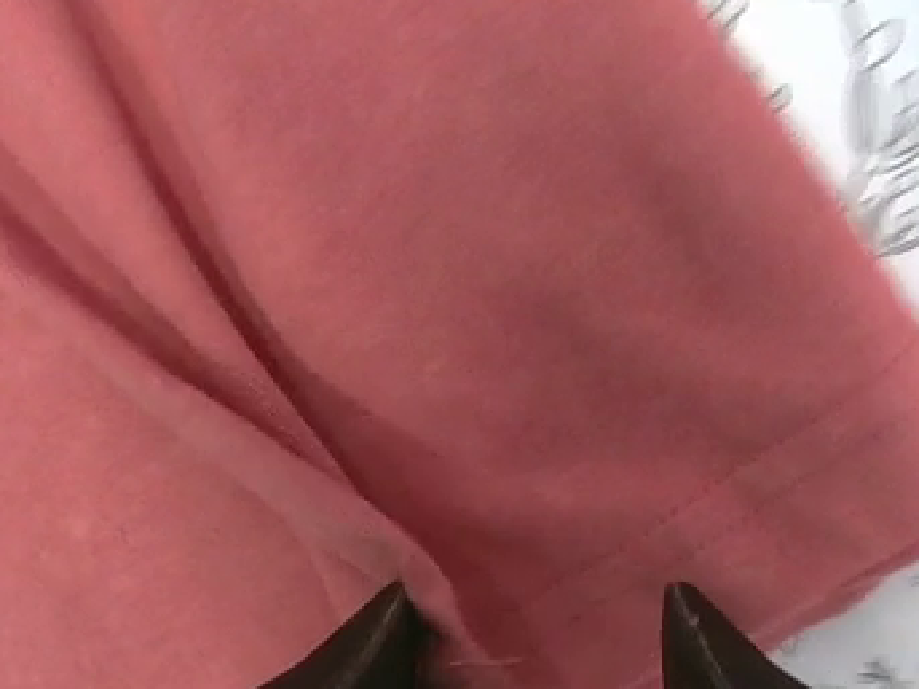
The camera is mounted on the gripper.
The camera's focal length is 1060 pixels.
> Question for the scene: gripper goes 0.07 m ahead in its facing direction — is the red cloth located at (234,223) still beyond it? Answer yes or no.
No.
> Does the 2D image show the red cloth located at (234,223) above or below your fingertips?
The red cloth located at (234,223) appears above the fingertips in the 2D image.
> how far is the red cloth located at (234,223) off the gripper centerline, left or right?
It's 42 mm left.
